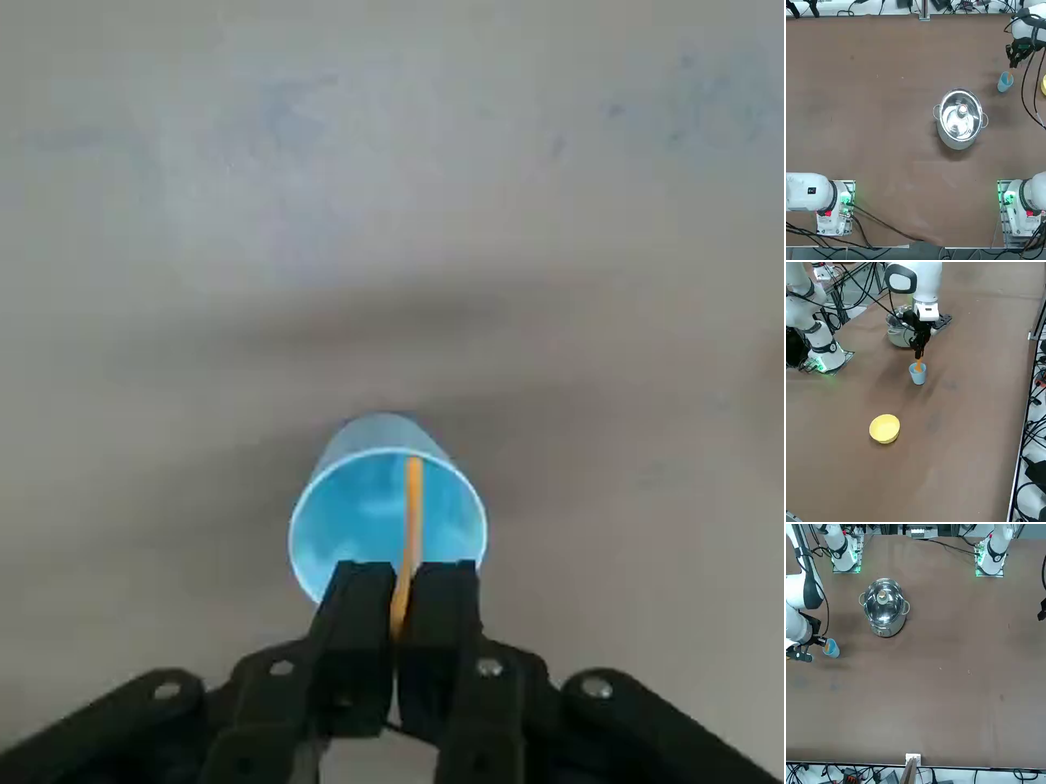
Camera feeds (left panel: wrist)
Question: For the point at <4, 147> and the point at <106, 659>, whose distance to the camera is larger?
(1) the point at <106, 659> (2) the point at <4, 147>
Answer: 1

Question: What's the depth to the upright blue cup at <389, 508>?
(1) 82.8 cm (2) 19.9 cm (3) 51.5 cm (4) 32.1 cm
Answer: 4

Question: Of the point at <275, 73> and the point at <199, 619>, which is a longer way from the camera?
(1) the point at <199, 619> (2) the point at <275, 73>
Answer: 1

Question: For this image, determine the depth of the point at <225, 137>.
(1) 28.1 cm (2) 42.0 cm
Answer: 1

Question: Depth to the point at <632, 114>, please.
(1) 28.8 cm (2) 49.4 cm (3) 16.8 cm (4) 84.7 cm
Answer: 1

Question: how far away is the point at <192, 182> from the camera in this shot
(1) 17.6 cm (2) 28.5 cm
Answer: 2

Question: how far is the point at <275, 73> from the point at <632, 114> in real life
(1) 16.4 cm (2) 26.5 cm
Answer: 1

